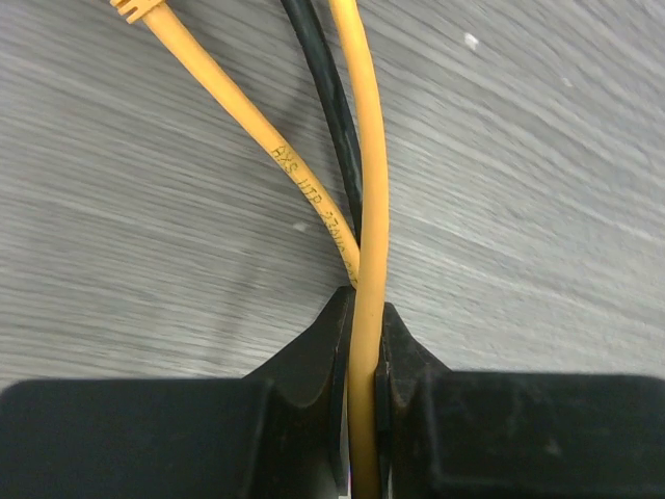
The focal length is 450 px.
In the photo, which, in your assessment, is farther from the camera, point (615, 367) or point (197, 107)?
point (615, 367)

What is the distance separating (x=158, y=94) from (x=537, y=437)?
115 mm

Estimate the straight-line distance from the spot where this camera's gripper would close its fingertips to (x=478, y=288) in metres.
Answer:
0.050

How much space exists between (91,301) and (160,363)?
0.030 meters

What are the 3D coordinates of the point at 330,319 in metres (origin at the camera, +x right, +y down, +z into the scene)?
(0.000, 0.018, 0.119)

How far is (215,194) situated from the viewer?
0.427 ft

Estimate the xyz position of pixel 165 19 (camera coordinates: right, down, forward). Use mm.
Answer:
(-36, -50, 100)

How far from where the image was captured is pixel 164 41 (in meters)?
0.103

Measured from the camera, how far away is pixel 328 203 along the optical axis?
0.125 m

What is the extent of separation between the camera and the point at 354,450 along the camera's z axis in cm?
8.4

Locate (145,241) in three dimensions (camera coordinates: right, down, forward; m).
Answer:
(-0.053, -0.002, 0.132)

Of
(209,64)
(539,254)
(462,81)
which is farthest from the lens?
(539,254)

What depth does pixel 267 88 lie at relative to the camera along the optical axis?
11.9 centimetres

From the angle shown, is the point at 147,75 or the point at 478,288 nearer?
the point at 147,75

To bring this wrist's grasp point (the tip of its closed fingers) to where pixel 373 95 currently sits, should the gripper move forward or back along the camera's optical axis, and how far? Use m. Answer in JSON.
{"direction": "back", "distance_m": 0.048}

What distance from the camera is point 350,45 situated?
0.099 m

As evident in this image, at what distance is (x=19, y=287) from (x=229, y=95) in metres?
0.081

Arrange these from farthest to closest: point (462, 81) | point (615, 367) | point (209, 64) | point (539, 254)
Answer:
point (615, 367), point (539, 254), point (462, 81), point (209, 64)

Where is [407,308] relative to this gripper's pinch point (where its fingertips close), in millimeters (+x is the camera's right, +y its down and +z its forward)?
(19, 3, 15)

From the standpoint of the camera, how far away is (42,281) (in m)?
0.131

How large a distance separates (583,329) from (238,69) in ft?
0.571

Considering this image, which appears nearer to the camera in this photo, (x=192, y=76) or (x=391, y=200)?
(x=192, y=76)

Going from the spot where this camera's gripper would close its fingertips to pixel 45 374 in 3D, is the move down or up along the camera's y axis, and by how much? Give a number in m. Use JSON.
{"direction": "down", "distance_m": 0.020}

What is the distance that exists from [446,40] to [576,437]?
11.8 cm

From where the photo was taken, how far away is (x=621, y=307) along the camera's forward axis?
0.621 ft

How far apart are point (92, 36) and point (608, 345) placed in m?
0.226

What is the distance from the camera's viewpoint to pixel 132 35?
0.355 feet
